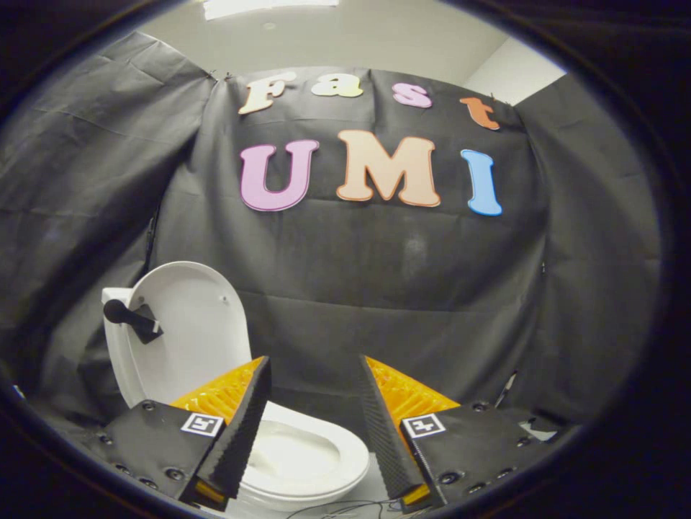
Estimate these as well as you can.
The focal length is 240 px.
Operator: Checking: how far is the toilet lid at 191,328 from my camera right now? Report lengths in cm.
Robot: 41.8 centimeters
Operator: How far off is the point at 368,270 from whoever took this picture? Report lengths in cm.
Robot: 73.8 centimeters
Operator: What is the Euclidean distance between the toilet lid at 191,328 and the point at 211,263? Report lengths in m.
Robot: 0.394 meters
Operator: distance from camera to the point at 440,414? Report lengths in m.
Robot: 0.069 meters
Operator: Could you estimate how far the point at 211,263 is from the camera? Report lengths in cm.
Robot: 74.8 centimeters
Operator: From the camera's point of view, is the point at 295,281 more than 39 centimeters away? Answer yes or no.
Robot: Yes
